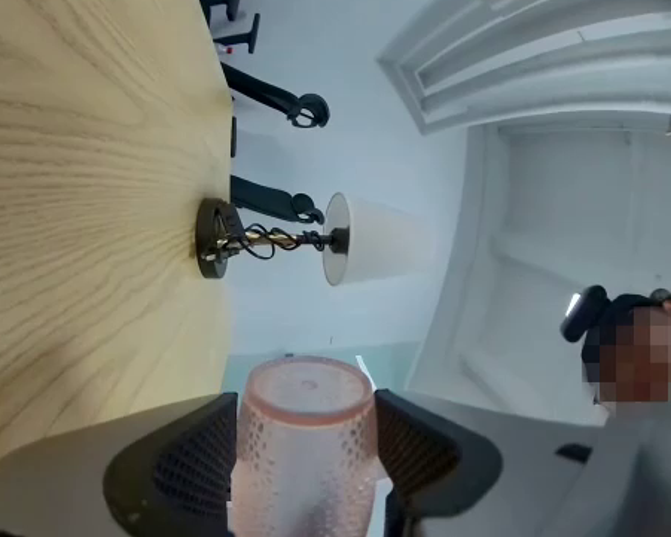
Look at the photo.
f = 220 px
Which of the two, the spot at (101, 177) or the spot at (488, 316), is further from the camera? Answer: the spot at (488, 316)
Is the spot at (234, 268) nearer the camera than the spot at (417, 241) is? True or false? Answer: false
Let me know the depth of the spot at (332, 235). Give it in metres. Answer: 0.38 m
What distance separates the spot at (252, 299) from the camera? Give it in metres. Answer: 1.60 m
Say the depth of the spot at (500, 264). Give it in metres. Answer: 2.42 m
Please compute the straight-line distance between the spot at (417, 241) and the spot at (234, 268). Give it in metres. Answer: 1.41 m
